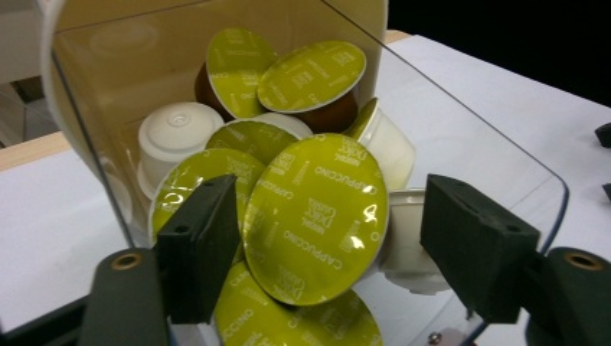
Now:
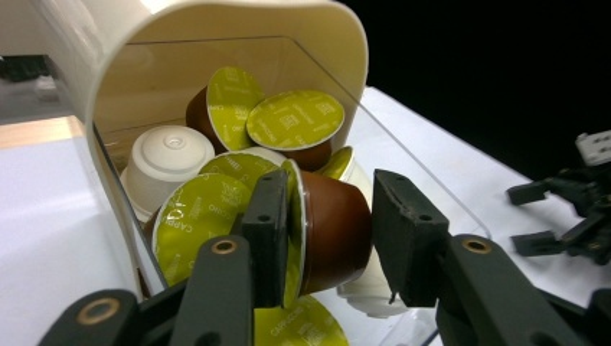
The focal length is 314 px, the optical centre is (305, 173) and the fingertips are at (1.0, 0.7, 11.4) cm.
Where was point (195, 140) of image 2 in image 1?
[201, 114]
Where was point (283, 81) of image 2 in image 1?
[298, 37]
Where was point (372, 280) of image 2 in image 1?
[414, 254]
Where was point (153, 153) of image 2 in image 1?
[158, 134]
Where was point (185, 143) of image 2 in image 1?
[189, 119]
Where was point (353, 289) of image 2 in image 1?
[392, 263]
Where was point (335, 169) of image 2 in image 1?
[358, 126]
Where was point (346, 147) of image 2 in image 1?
[373, 99]
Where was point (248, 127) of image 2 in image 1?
[259, 93]
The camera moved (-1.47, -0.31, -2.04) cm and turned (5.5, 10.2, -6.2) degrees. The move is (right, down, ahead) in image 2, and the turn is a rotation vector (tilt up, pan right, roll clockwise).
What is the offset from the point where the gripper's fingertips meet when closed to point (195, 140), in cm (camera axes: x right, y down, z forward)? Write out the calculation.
Same point in image 1: (201, 114)
Lens distortion: small
Without the rotation = (201, 114) rotated by (-5.5, -10.2, 6.2) degrees = (143, 127)
Shift in x = 143 - 195 = -52 px
Pixels from centre = 143 - 305 = -162 px
Depth = (focal length × move right - pixels from centre × move ahead) / shift = (314 × (-1.47) - (-162) × (-2.04)) / (-52) = (-461.58 - 330.48) / (-52) = -792.06 / (-52) = 15.2 cm
Right of the camera = (x - centre x) × depth / focal length = (195 - 305) × 15.2 / 314 = -5.3 cm
Down from the camera = (y - centre y) × depth / focal length = (140 - 173) × 15.2 / 314 = -1.6 cm
Offset = (right, down, depth) - fingertips = (-5.3, -1.6, 15.2) - (1.0, 0.7, 11.4) = (-6.3, -2.3, 3.8) cm
Between the fingers? no
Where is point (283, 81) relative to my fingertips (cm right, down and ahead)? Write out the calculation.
Same point in image 1: (298, 37)
Lens distortion: small
Without the rotation = (298, 37) rotated by (-5.5, -10.2, 6.2) degrees = (256, 67)
Shift in x = 256 - 283 = -27 px
Pixels from centre = 256 - 305 = -49 px
Depth = (focal length × move right - pixels from centre × move ahead) / shift = (314 × (-1.47) - (-49) × (-2.04)) / (-27) = (-461.58 - 99.96) / (-27) = -561.54 / (-27) = 20.8 cm
Right of the camera = (x - centre x) × depth / focal length = (283 - 305) × 20.8 / 314 = -1.5 cm
Down from the camera = (y - centre y) × depth / focal length = (81 - 173) × 20.8 / 314 = -6.1 cm
Offset = (right, down, depth) - fingertips = (-1.5, -6.1, 20.8) - (1.0, 0.7, 11.4) = (-2.5, -6.8, 9.4) cm
Between the fingers? no
